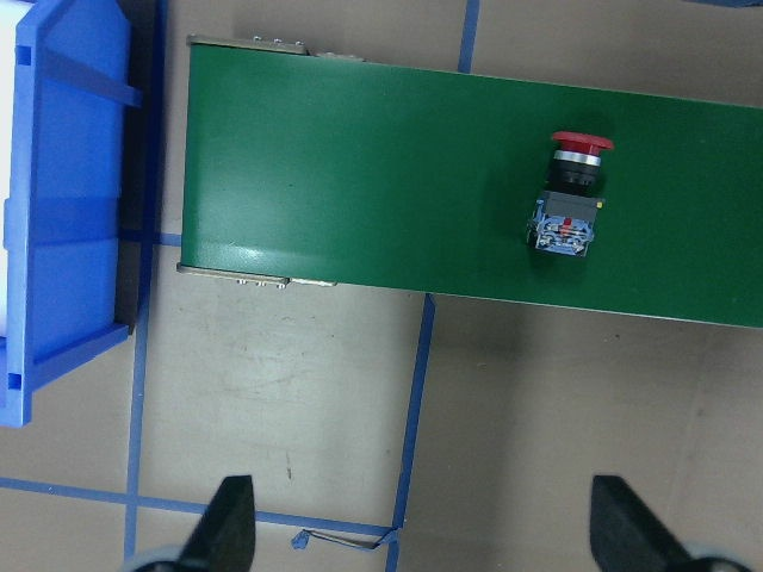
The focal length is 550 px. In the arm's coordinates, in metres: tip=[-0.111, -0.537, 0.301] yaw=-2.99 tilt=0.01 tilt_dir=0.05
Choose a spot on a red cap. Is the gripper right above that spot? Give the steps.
Red cap: at (574, 142)
Where the gripper would land: (404, 315)
Offset right in the picture ≈ 0.111 m
Offset up in the picture ≈ 0.127 m
Picture right, in the arm's axes = (cos(yaw), sin(yaw)) = (cos(-2.99), sin(-2.99)) = (-0.989, -0.151)
Picture up, in the arm's axes = (-sin(yaw), cos(yaw)) = (0.151, -0.989)
Move = offset right · picture right + offset up · picture up = 0.111 · (-0.989, -0.151) + 0.127 · (0.151, -0.989) = (-0.091, -0.142) m
Target = tip + move = (-0.111, -0.537) + (-0.091, -0.142) = (-0.202, -0.679) m
Length of the move = √((-0.091)² + (-0.142)²) = 0.169 m
Lined up (within 0.02 m)? 0.169 ≥ 0.02, so no
